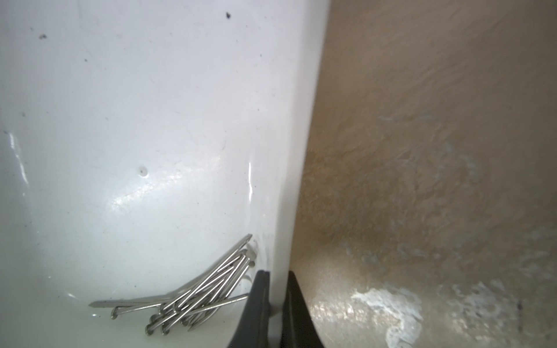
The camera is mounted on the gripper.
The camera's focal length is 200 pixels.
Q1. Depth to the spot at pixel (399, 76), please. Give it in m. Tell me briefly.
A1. Roughly 0.106 m from the viewpoint.

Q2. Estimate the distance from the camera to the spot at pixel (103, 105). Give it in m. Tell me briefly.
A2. 0.136 m, roughly.

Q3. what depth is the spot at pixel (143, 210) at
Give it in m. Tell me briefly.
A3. About 0.144 m from the camera.

